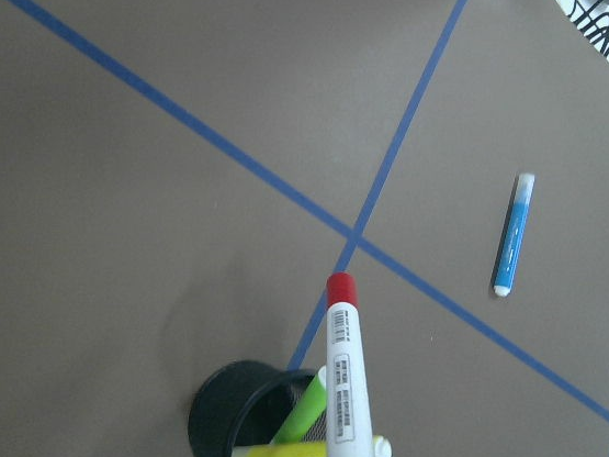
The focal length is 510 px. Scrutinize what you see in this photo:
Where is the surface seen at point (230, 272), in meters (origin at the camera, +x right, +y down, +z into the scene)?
(-0.056, 0.034, 0.392)

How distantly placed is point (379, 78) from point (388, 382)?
0.278m

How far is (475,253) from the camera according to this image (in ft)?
1.653

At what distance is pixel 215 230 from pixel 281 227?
0.180 feet

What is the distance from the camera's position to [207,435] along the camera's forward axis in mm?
329

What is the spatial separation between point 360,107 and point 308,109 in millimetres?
54

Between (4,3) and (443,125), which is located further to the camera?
(443,125)

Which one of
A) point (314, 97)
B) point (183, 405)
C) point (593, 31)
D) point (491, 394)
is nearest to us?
point (183, 405)

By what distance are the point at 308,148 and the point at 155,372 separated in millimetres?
214

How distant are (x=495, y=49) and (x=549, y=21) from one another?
0.109 m

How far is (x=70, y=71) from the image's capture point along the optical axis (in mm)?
360

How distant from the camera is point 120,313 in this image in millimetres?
354

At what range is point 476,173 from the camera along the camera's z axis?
519 millimetres

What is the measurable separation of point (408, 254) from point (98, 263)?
10.38 inches

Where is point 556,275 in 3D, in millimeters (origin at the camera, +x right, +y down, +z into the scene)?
(276, 51, 552)

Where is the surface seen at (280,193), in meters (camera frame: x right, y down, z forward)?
(-0.020, -0.028, 0.419)

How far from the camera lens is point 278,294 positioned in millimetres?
406

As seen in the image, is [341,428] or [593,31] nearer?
[341,428]

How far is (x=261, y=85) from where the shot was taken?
0.424 metres

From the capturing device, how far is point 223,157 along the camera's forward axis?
40.1 centimetres

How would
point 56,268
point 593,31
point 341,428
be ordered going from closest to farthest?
point 341,428 → point 56,268 → point 593,31

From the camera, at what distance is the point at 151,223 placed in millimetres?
371

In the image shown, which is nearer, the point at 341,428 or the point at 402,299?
the point at 341,428
